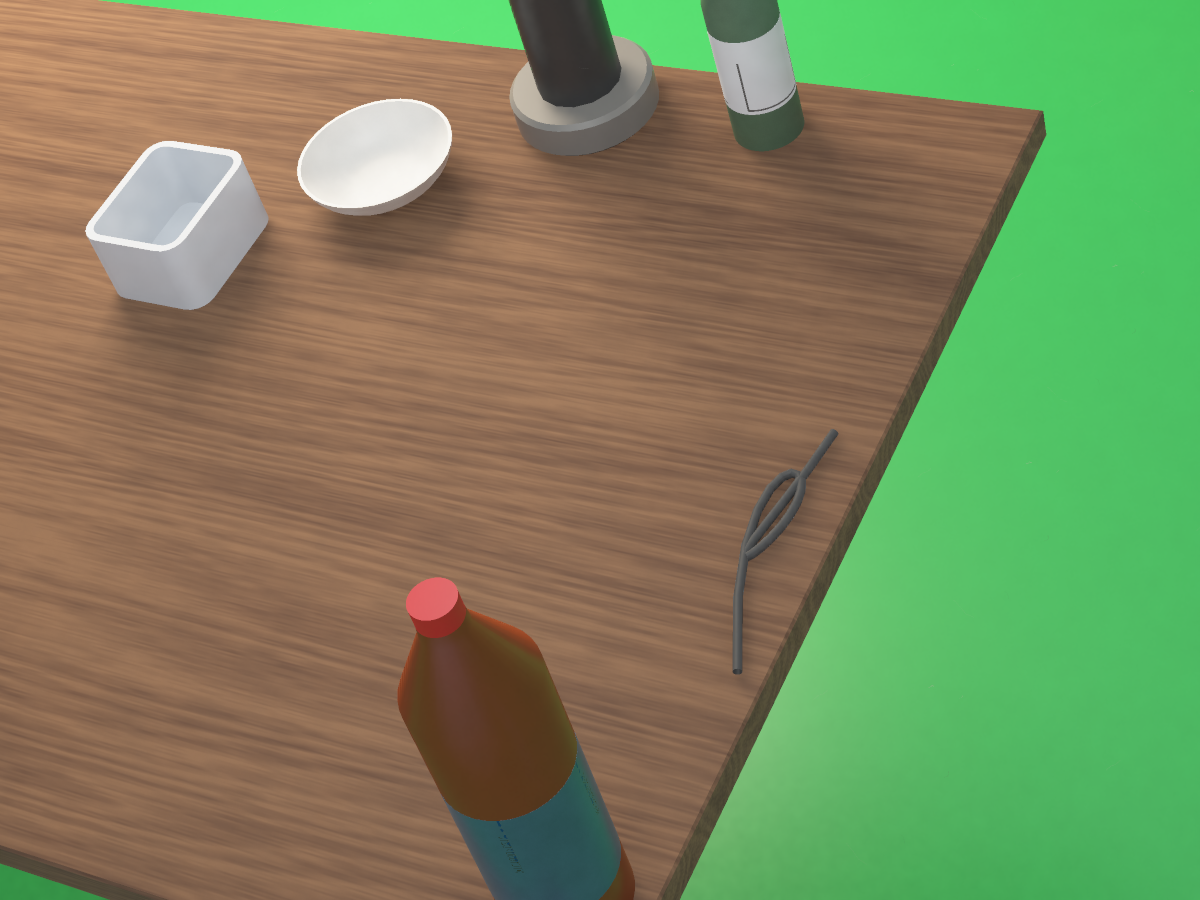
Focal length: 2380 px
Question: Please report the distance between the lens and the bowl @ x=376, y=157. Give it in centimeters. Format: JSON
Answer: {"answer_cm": 208}

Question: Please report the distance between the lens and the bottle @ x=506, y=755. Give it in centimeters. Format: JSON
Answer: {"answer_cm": 135}

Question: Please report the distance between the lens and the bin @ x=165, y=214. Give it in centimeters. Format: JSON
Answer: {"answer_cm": 209}

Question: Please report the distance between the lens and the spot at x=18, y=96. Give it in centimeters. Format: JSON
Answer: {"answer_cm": 228}

